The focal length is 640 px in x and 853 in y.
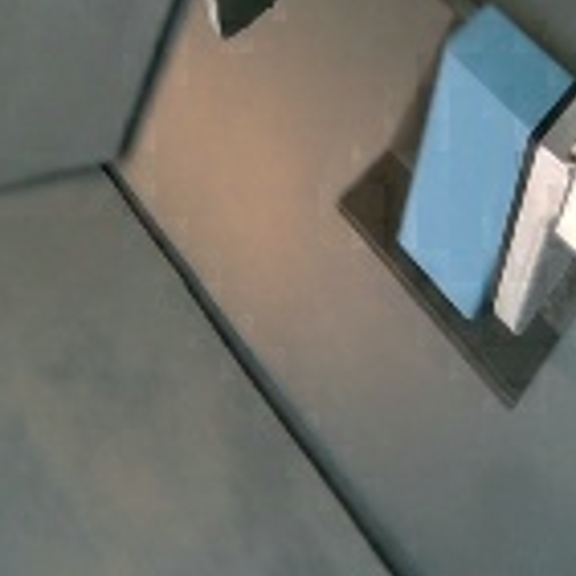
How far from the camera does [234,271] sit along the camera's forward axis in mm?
432

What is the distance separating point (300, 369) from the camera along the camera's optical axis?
41.1 cm

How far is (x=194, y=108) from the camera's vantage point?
43.5cm

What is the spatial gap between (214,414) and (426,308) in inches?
6.34

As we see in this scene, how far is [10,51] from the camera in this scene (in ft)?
1.438

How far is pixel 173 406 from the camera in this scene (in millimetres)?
420

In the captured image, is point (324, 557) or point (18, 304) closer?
point (324, 557)

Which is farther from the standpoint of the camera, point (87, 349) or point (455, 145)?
point (87, 349)

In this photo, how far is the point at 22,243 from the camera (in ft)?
1.538

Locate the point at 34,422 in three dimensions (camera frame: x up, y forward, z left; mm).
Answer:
(-64, 423, 161)

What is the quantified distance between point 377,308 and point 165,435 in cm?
14.9

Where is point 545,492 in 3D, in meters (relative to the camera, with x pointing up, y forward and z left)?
(-0.081, 0.330, -0.136)

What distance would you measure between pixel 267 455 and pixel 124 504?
8.9 centimetres

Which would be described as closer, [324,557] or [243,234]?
[324,557]

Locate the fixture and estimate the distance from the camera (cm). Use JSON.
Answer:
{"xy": [435, 267], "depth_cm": 31.1}

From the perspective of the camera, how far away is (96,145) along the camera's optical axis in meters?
0.471

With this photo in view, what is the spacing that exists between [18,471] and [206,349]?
0.127 meters

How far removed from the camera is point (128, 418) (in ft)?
1.375
